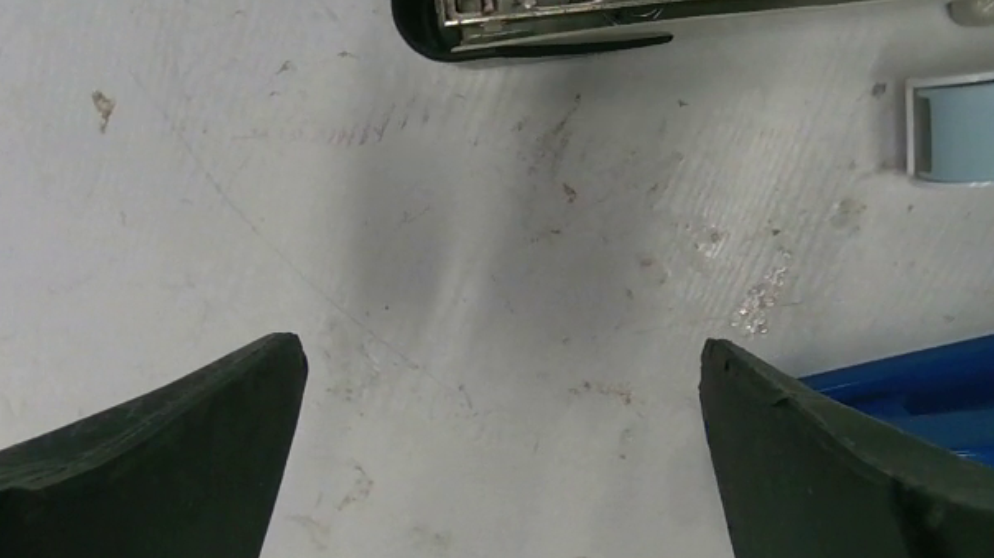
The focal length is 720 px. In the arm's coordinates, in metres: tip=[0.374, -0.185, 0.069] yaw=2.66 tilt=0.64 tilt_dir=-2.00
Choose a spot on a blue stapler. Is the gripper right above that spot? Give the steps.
Blue stapler: at (976, 394)
Going straight down, the gripper lands at: (516, 281)
Gap right in the image ~ 0.130 m
Gap up in the image ~ -0.029 m
Image right, in the arm's axes = (cos(yaw), sin(yaw)) = (cos(2.66), sin(2.66)) = (-0.886, 0.463)
Image up, in the arm's axes = (-sin(yaw), cos(yaw)) = (-0.463, -0.886)
Move = gap right * image right + gap up * image up = 0.130 * (-0.886, 0.463) + (-0.029) * (-0.463, -0.886) = (-0.102, 0.086) m
Goal = tip + move = (0.374, -0.185) + (-0.102, 0.086) = (0.272, -0.099) m
Distance to move = sqrt((-0.102)**2 + 0.086**2) = 0.133 m
Lined up (within 0.02 m)? 0.133 >= 0.02, so no
